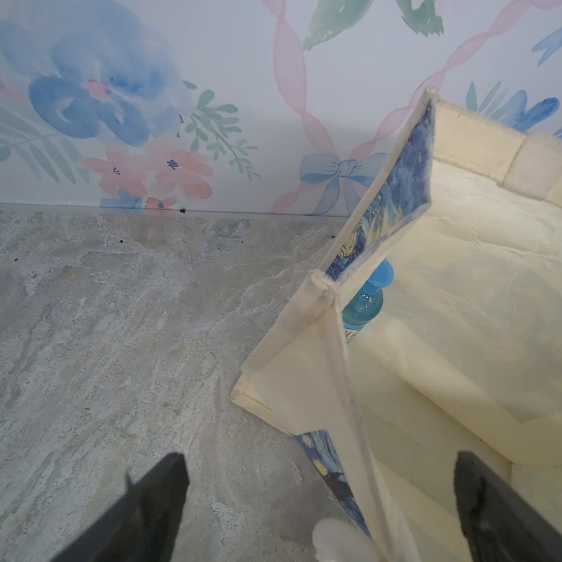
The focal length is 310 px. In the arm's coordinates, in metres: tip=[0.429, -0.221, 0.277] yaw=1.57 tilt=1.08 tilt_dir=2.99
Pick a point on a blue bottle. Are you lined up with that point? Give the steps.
Blue bottle: at (364, 307)
Where the gripper would land if lowered vertically: (246, 497)
Gap right in the picture ~ 0.075 m
Gap up in the picture ~ 0.132 m
Picture right, in the arm's axes = (cos(yaw), sin(yaw)) = (cos(1.57), sin(1.57)) = (0.001, 1.000)
Picture up, in the arm's axes = (-sin(yaw), cos(yaw)) = (-1.000, 0.001)
Move = gap right * picture right + gap up * picture up = 0.075 * (0.001, 1.000) + 0.132 * (-1.000, 0.001) = (-0.132, 0.075) m
Goal = tip + move = (0.429, -0.221) + (-0.132, 0.075) = (0.297, -0.146) m
Distance to move = sqrt((-0.132)**2 + 0.075**2) = 0.152 m
Lined up (within 0.02 m)? 0.152 >= 0.02, so no
